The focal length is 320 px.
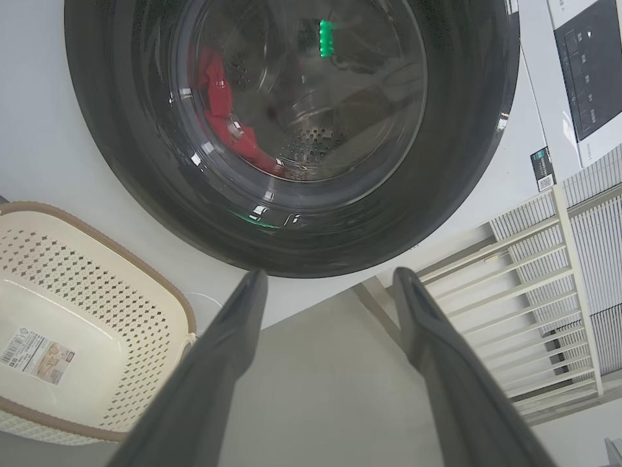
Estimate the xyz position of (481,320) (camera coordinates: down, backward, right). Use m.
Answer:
(0.558, -1.928, 1.094)

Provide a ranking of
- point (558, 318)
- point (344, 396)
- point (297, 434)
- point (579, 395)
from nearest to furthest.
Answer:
1. point (297, 434)
2. point (344, 396)
3. point (558, 318)
4. point (579, 395)

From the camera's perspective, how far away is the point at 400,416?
1.339 metres

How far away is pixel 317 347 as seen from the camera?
3.512 feet

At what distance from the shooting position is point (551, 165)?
16.97 inches

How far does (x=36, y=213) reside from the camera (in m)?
0.408

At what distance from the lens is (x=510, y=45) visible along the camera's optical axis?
32.4 centimetres

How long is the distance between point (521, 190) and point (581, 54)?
0.181 metres

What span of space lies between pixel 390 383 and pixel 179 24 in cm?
153.0

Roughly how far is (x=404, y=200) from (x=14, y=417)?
0.488 m

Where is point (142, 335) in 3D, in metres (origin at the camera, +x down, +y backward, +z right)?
(0.172, -0.535, -0.282)

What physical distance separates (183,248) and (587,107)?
618 mm

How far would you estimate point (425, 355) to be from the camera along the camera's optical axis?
0.071 m

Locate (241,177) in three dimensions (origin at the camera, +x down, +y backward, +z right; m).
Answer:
(-0.082, -0.482, -0.102)

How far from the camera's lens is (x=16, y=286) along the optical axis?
464 millimetres

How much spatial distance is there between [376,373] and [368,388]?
5.72 inches

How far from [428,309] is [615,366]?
3.480 m

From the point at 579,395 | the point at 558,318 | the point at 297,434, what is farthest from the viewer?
the point at 579,395

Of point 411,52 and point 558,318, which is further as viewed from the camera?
point 558,318

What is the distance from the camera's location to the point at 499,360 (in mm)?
2207

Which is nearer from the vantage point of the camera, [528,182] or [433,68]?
[433,68]

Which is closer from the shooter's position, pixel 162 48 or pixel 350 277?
pixel 162 48

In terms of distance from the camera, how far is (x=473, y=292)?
1.811 metres
